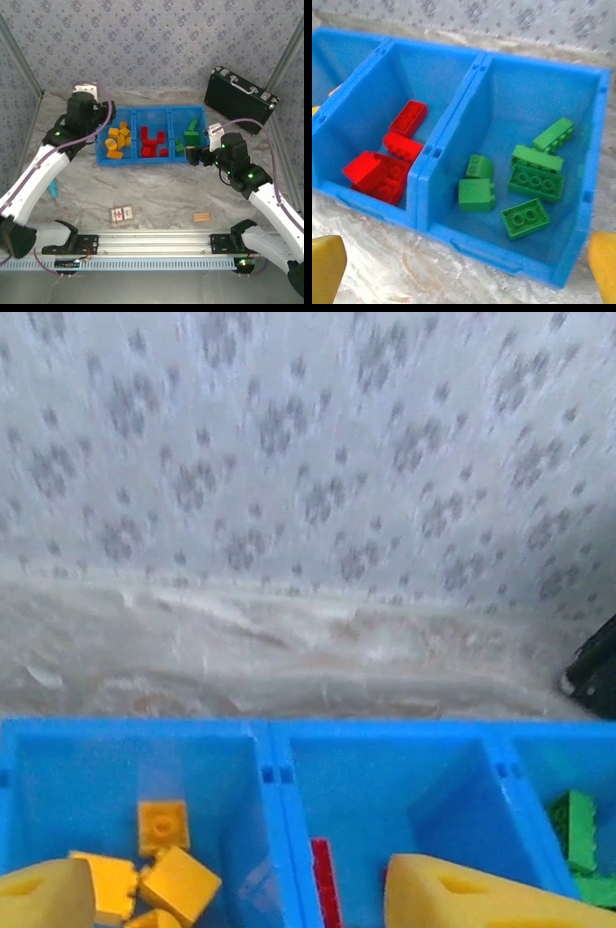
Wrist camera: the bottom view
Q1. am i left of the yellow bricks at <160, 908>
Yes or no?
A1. no

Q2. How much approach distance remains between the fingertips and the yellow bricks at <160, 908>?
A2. 7.9 inches

